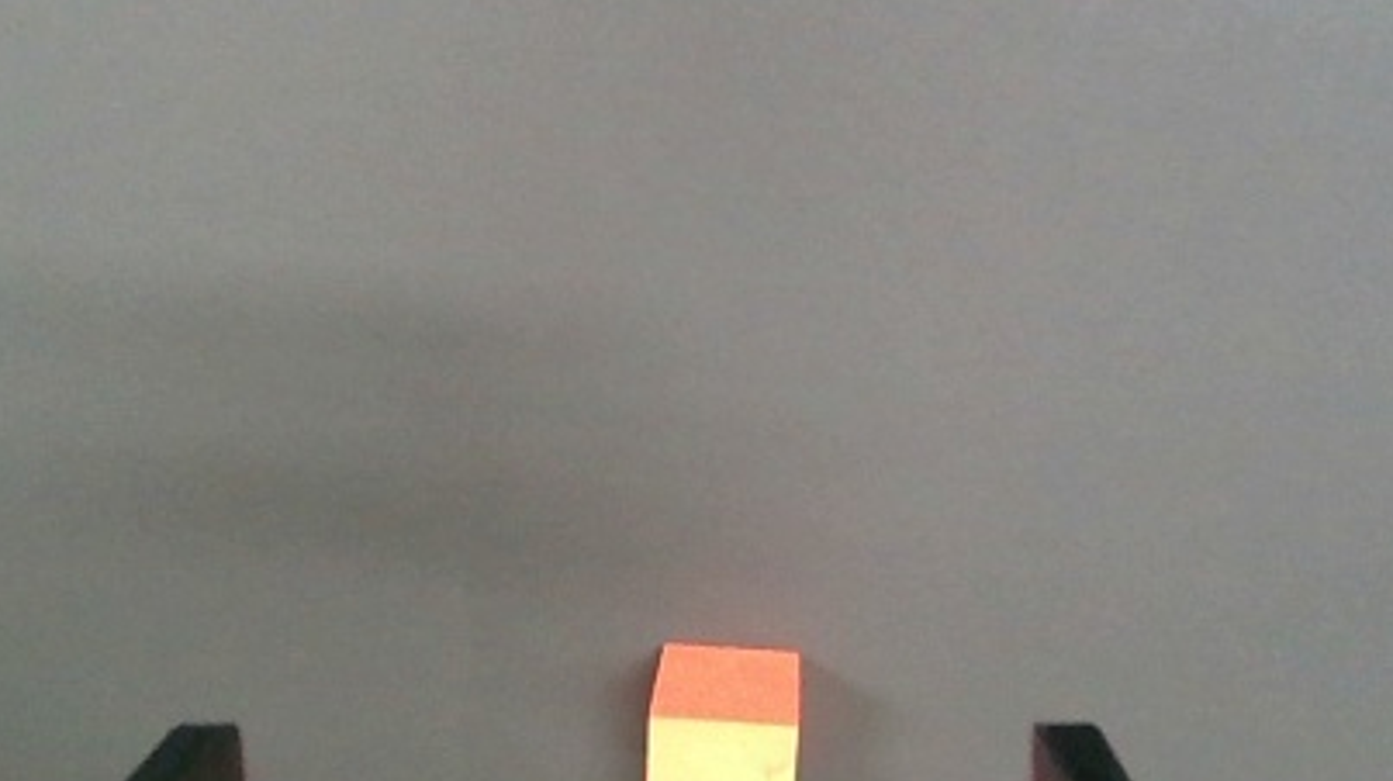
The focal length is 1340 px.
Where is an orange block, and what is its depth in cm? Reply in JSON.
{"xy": [727, 706], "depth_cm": 54.9}
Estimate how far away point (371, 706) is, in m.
0.613
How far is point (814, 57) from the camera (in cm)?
52.9
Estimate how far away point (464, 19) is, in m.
0.536
